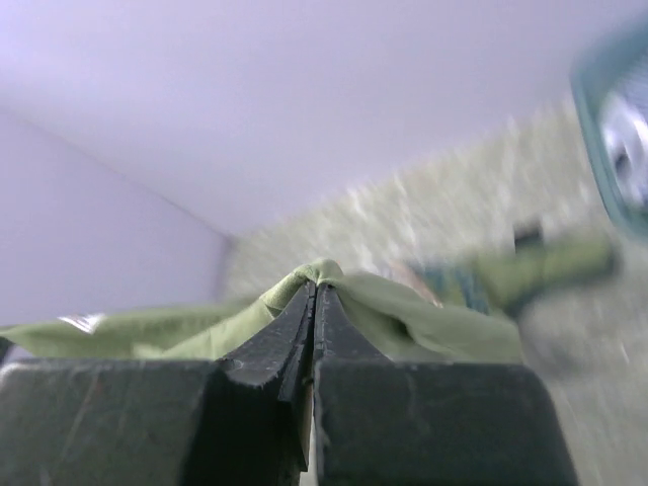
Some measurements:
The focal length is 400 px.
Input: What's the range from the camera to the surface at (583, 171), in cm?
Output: I'd estimate 58.2 centimeters.
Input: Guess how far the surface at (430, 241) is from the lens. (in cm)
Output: The camera is 69.8 centimeters from the surface at (430, 241).
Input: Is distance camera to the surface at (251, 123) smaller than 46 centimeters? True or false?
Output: False.
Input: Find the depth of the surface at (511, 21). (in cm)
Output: 57.1 centimeters from the camera.
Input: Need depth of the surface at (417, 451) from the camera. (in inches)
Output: I'd estimate 1.2 inches.
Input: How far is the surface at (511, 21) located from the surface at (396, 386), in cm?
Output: The distance is about 68.1 centimeters.
